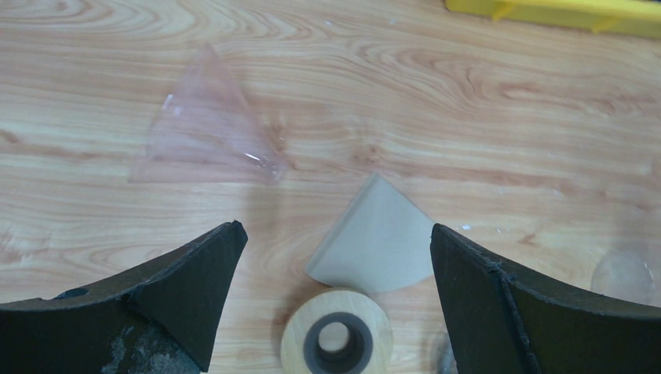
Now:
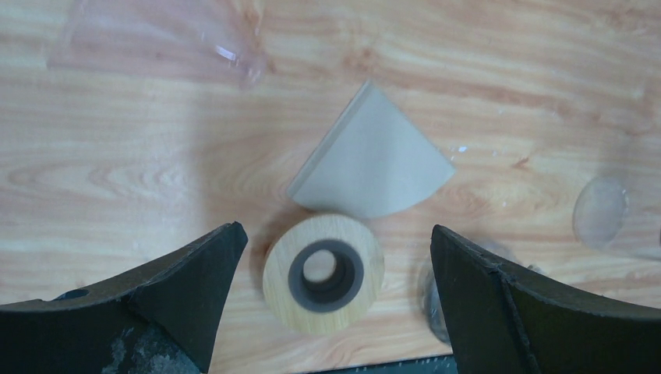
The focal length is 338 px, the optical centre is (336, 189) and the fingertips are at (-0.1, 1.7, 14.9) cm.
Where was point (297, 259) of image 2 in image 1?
[311, 330]
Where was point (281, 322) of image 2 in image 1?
out of view
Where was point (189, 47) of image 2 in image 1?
[227, 154]
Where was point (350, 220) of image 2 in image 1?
[359, 295]
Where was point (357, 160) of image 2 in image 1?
[366, 240]
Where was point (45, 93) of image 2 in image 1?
[121, 193]
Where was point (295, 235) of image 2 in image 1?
[310, 308]
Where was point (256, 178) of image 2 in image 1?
[279, 256]
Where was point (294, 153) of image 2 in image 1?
[311, 234]
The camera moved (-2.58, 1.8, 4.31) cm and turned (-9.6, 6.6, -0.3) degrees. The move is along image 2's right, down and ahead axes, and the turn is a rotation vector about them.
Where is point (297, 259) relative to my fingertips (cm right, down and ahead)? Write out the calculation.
Same point in image 1: (311, 330)
Lens distortion: small
With the camera's turn undone = (311, 330) rotated by (9.6, -6.6, 0.3) degrees = (273, 269)
Parallax in x = 273 − 297 = -24 px
Pixels from centre = 273 − 336 = -63 px
Depth = (focal length × move right − pixels from centre × move ahead) ÷ parallax = (338 × (-2.58) − (-63) × 4.31) ÷ (-24) = (-872.04 − (-271.53)) ÷ (-24) = -600.51 ÷ (-24) = 25.0 cm
Right of the camera = (x − centre x) × depth ÷ focal length = (297 − 336) × 25.0 ÷ 338 = -2.9 cm
Down from the camera = (y − centre y) × depth ÷ focal length = (259 − 189) × 25.0 ÷ 338 = 5.2 cm
From the fingertips = (right, down, depth) − fingertips = (-2.9, 5.2, 25.0) − (-0.1, 1.7, 14.9) = (-2.8, 3.5, 10.1) cm
Would the fingertips close on that exact spot? no
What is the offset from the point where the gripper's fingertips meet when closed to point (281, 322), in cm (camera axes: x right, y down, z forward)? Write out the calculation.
Same point in image 1: out of view, so can't triangulate
Depth by eye ≈ 28.6 cm
Right of the camera = (x − centre x) × depth ÷ focal length = (281 − 336) × 28.6 ÷ 338 = -4.7 cm
Down from the camera = (y − centre y) × depth ÷ focal length = (322 − 189) × 28.6 ÷ 338 = 11.3 cm
From the fingertips = (right, down, depth) − fingertips = (-4.7, 11.3, 28.6) − (-0.1, 1.7, 14.9) = (-4.6, 9.6, 13.7) cm
Would the fingertips close on that exact spot? no
